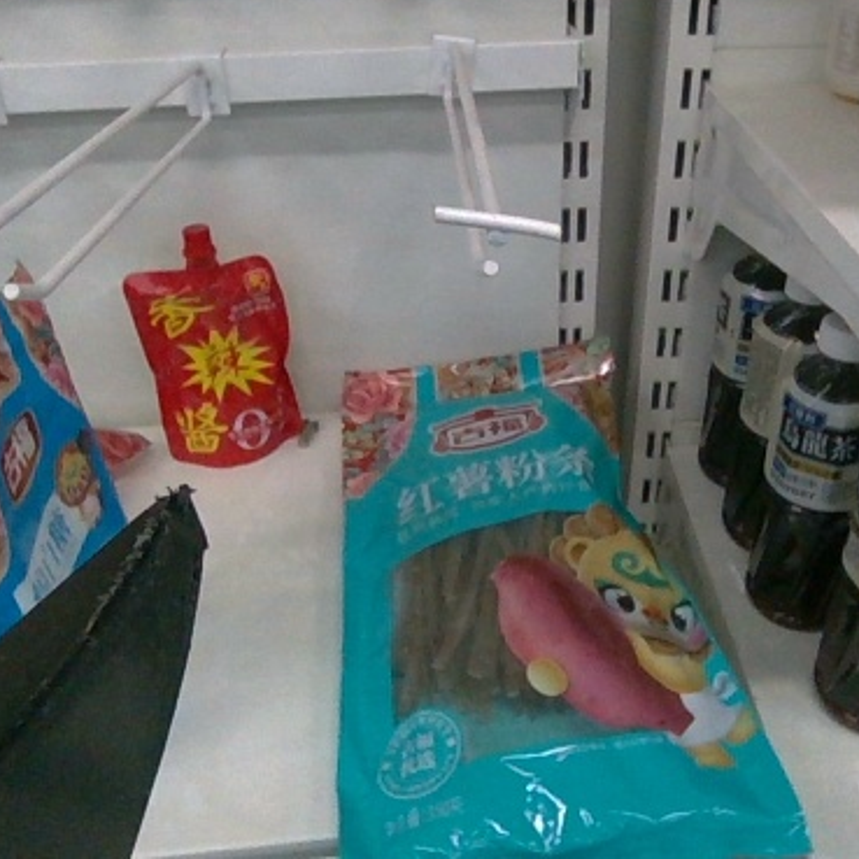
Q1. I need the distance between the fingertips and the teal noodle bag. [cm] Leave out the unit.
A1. 39.0

